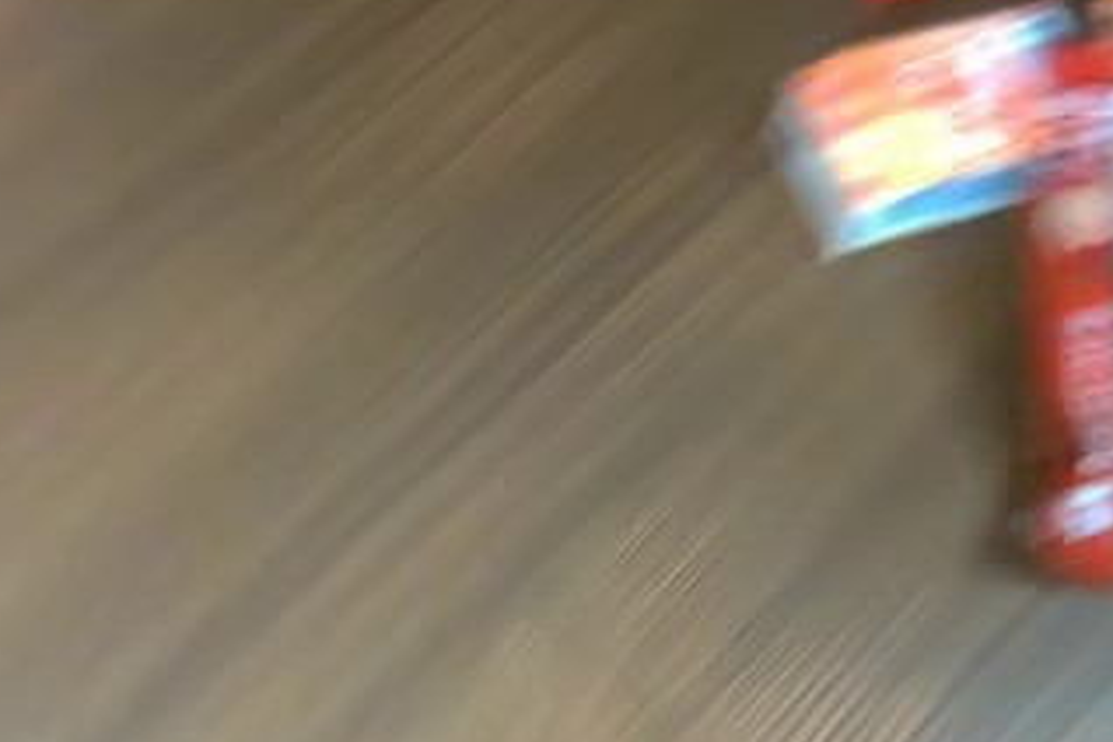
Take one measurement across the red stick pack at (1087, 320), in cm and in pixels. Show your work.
Physical size ~ 15.5 cm
Endpoints: (1085, 582), (1091, 50)
Size in the image = sqrt((1091 - 1085)**2 + (582 - 50)**2) = 532 px
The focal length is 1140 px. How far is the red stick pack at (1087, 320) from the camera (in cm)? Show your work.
Depth = focal length * physical size / size in the image = 1140 * 15.5 / 532 = 33.2 cm
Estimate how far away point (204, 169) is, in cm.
35.9
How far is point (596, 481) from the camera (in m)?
0.325
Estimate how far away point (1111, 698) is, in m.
0.302
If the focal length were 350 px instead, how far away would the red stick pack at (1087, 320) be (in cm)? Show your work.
Depth = focal length * physical size / size in the image = 350 * 15.5 / 532 = 10.2 cm
